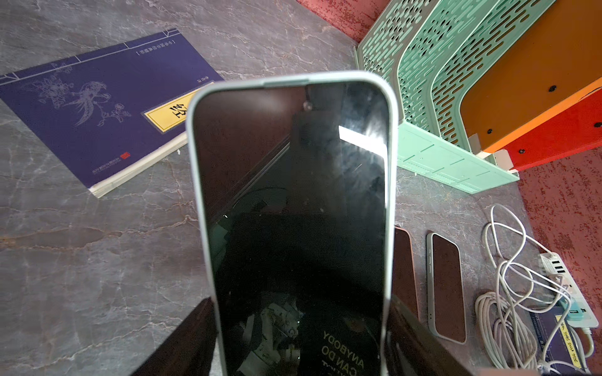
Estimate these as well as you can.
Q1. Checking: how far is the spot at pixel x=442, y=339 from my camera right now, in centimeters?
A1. 31.7 cm

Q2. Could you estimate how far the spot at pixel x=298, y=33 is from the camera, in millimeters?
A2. 409 mm

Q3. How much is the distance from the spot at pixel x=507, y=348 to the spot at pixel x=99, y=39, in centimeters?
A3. 73.8 cm

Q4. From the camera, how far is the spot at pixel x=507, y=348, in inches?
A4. 14.4 in

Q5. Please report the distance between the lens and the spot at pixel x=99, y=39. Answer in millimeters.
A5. 243 mm

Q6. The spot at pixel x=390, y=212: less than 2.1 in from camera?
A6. no

